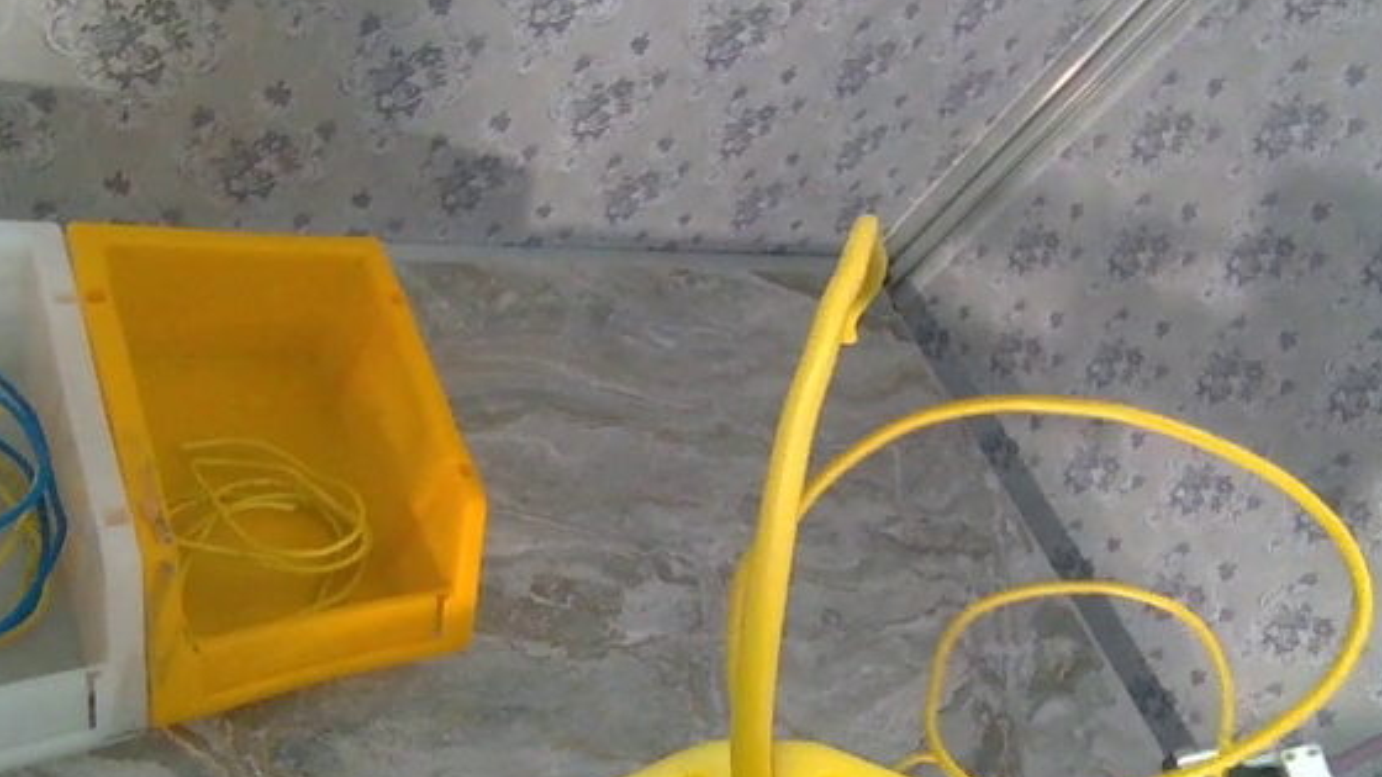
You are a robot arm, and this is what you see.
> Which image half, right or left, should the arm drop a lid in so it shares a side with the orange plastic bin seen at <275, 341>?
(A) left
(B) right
A
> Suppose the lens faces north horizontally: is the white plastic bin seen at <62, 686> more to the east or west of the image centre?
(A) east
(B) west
B
